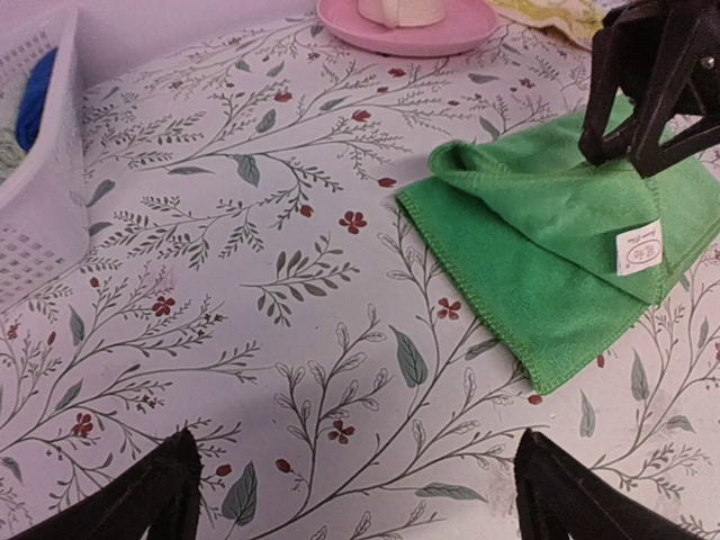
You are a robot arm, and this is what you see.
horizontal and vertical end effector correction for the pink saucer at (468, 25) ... Right 13 cm / up 18 cm.
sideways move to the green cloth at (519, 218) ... Right 9 cm.
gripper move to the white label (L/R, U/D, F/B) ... Right 16 cm / up 2 cm / forward 10 cm.
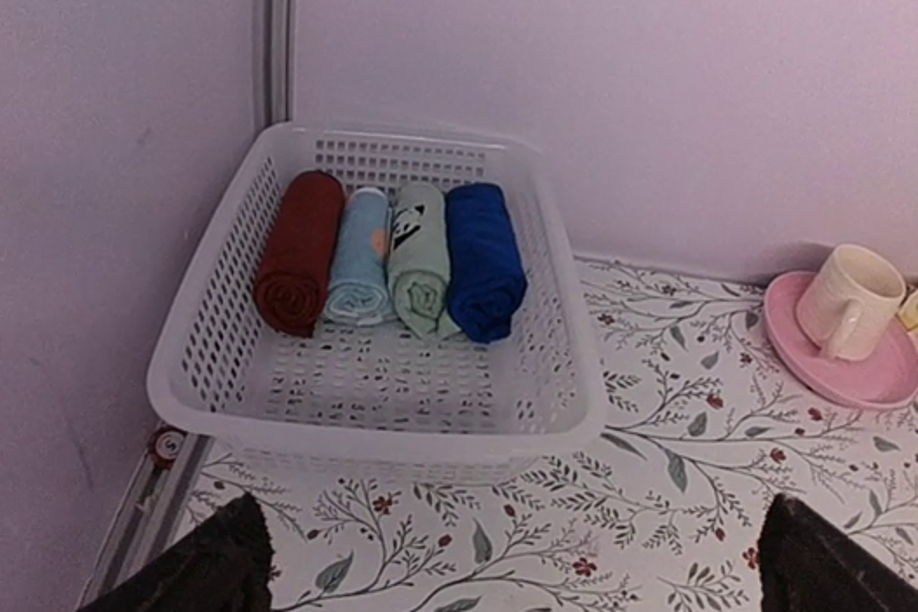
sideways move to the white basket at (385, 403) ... Left 10 cm.
